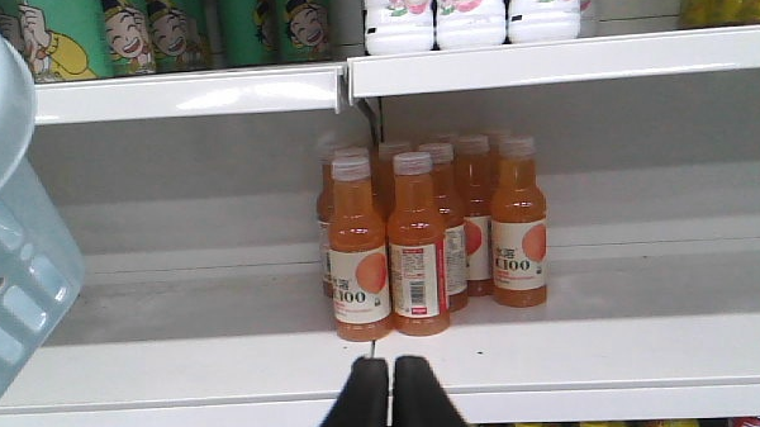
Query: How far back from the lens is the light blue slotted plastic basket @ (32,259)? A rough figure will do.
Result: 24 cm
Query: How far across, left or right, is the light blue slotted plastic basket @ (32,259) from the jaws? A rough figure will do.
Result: Left by 14 cm
